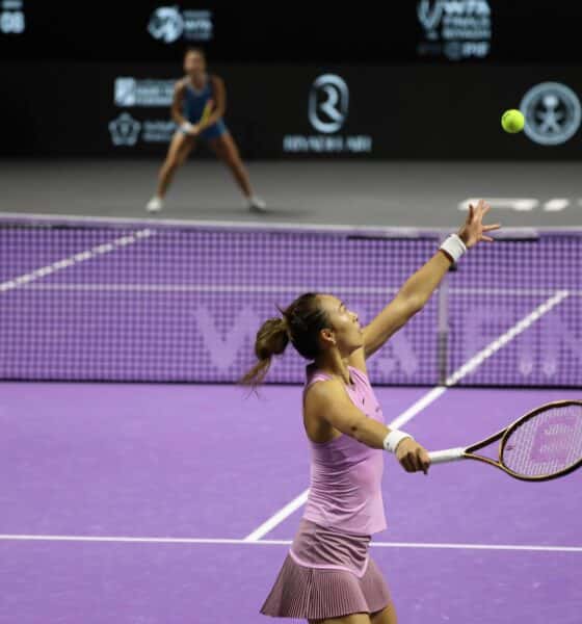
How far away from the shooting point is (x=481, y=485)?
14.8 m

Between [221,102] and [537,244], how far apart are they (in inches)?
199

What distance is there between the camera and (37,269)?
25906 mm

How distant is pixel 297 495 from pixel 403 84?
2770 centimetres

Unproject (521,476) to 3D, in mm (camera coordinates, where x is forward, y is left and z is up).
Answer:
(8641, -605, -433)

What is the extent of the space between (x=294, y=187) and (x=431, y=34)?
342 cm

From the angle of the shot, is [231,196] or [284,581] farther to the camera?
[231,196]

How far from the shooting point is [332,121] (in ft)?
139

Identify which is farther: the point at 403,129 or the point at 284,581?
the point at 403,129

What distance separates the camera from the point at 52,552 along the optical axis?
41.9 ft

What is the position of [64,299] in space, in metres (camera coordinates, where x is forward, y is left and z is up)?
(23.50, 1.62, 0.09)

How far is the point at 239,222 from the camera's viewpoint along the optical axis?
32.2 metres

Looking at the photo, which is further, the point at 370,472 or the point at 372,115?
the point at 372,115

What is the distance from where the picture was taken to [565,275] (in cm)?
2475

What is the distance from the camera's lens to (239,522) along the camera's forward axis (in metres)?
13.6

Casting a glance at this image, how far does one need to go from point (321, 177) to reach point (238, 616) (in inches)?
1160

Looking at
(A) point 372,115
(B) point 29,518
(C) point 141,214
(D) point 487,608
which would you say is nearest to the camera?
(D) point 487,608

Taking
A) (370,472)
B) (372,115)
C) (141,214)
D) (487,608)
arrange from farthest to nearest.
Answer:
(372,115)
(141,214)
(487,608)
(370,472)

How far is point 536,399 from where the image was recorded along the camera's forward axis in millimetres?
18266

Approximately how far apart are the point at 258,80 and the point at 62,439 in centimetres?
2569

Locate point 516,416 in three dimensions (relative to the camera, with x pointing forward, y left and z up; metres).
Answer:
(17.39, -1.19, -0.55)

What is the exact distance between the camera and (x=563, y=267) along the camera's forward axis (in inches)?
988

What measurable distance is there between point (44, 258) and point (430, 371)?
818 centimetres
